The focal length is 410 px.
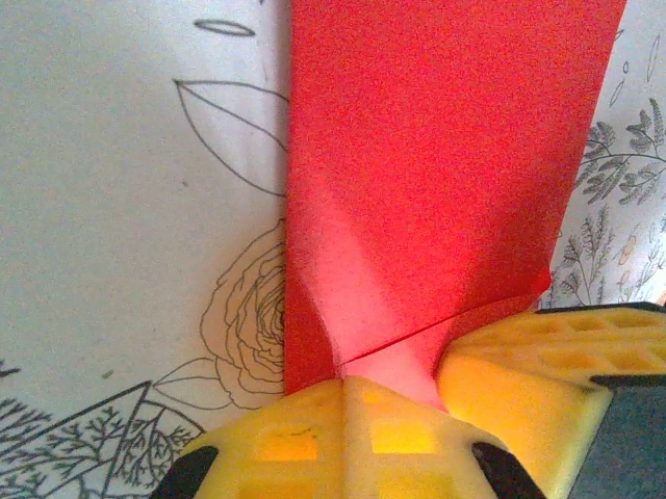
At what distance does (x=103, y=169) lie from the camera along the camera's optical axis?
0.050 meters

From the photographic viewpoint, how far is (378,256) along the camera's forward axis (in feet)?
0.275

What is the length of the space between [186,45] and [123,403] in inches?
2.12

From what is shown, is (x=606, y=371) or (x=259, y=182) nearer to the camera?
(x=259, y=182)

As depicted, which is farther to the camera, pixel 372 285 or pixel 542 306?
pixel 542 306

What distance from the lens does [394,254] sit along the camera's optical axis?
0.086m

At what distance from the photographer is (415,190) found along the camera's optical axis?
0.083 m

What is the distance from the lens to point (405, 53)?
0.069m

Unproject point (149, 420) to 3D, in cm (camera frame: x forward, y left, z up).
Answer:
(6.7, 3.1, -2.9)

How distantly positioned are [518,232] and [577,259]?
0.049 metres

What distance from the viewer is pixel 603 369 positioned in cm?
8.9

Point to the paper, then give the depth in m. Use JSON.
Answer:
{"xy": [437, 177], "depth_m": 0.085}

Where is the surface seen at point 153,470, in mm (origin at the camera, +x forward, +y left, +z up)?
(72, 33, -39)

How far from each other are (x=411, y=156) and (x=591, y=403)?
0.062 meters

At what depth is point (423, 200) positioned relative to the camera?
0.085m

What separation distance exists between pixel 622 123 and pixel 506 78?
6.8 cm

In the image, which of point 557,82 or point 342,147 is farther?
point 557,82

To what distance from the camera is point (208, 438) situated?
0.217ft
